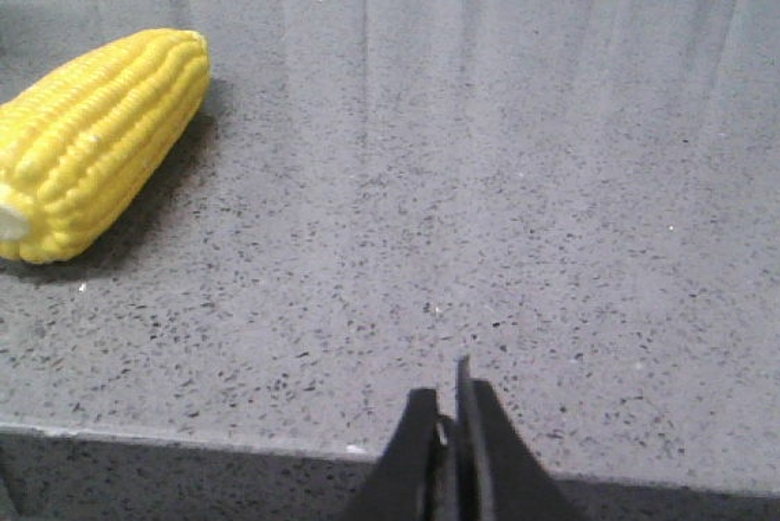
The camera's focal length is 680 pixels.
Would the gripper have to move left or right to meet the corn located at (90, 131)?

left

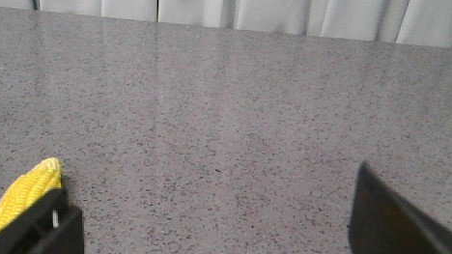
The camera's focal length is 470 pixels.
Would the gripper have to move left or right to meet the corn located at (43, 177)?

left

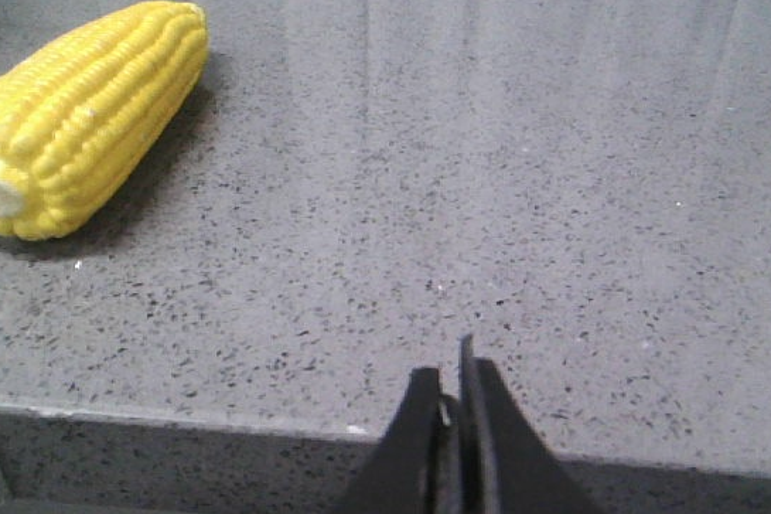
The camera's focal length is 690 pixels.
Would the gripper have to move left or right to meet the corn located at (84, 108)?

left

